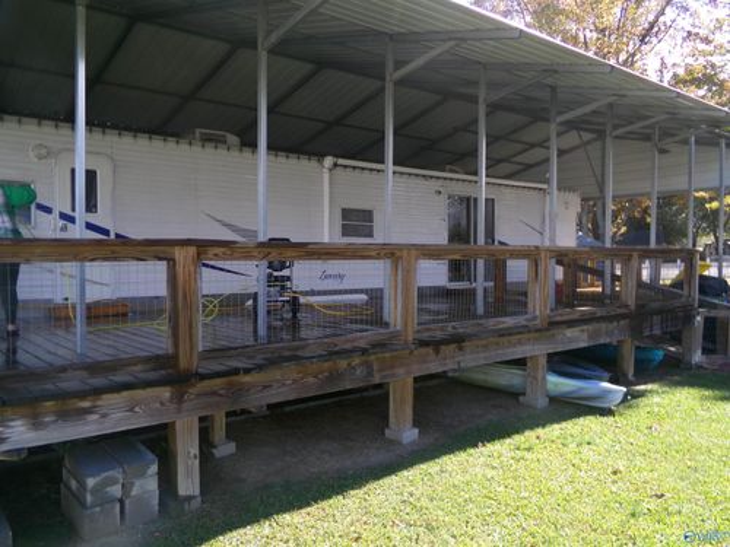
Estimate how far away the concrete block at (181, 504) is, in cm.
380.9
